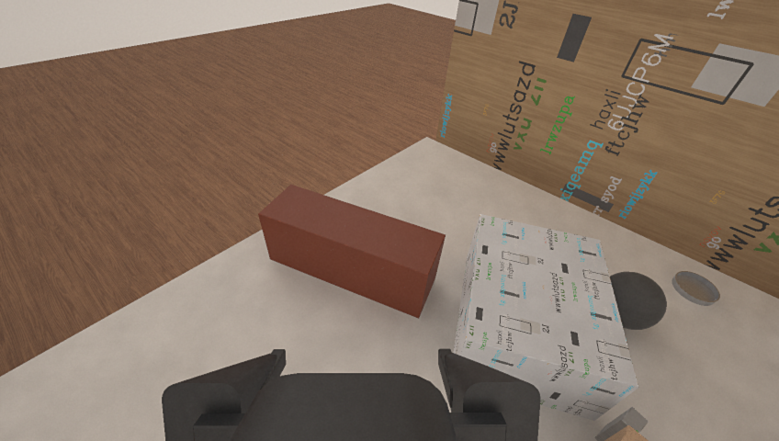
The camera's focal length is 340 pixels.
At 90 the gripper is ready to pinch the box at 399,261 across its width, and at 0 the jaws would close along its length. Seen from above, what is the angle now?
23 deg
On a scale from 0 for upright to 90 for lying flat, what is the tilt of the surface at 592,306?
90 deg
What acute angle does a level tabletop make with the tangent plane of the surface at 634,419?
0 deg
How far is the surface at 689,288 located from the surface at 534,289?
28.4 centimeters
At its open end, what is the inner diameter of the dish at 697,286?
4.8 centimeters
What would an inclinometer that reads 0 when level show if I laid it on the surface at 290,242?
90 deg
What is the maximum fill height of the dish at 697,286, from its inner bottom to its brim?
0.7 centimeters
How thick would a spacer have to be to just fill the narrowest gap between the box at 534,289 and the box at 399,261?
3.6 centimeters
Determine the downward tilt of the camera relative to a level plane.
42 deg
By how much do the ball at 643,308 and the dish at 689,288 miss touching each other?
8.1 centimeters
